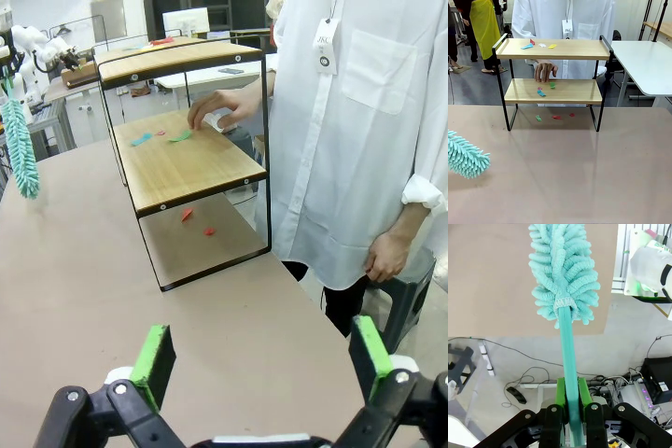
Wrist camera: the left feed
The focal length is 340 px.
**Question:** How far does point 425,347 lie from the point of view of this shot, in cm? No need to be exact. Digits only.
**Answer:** 121

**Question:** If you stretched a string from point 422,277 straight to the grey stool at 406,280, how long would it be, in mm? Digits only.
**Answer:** 71

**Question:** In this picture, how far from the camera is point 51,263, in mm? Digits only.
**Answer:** 630

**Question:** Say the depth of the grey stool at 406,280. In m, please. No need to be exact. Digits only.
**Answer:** 1.03

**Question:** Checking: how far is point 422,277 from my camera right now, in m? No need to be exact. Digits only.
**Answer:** 1.03

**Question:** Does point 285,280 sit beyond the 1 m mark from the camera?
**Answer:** no

